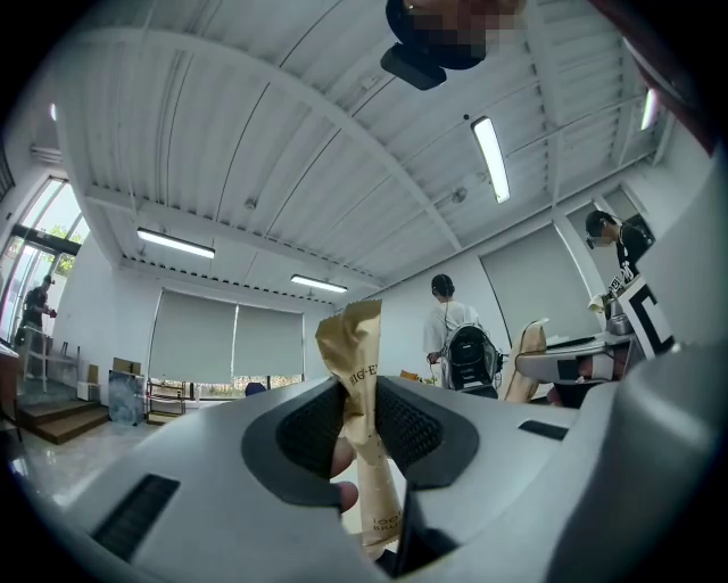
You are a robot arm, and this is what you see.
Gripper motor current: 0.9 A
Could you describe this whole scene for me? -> A gripper with dark textured pads holds a crinkled tan wrapper with printing on it, and fingertips show just behind it. Beyond is a bright white room with a ribbed ceiling, long lights and pale window blinds. A few people are around the room, including one in a white shirt with a dark pack on their back.
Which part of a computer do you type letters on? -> The keyboard
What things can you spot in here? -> I can spot a gripper, a tan printed wrapper, fingertips, several people, a dark backpack, ceiling lights, window blinds and wooden steps.
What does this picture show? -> It shows a gripper holding a tan printed wrapper in a bright white room with people in the background.
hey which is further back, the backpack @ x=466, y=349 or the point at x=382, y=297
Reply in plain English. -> Of the backpack @ x=466, y=349 and the point at x=382, y=297, the one farther from the camera is the point at x=382, y=297.
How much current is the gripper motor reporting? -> 0.9 A
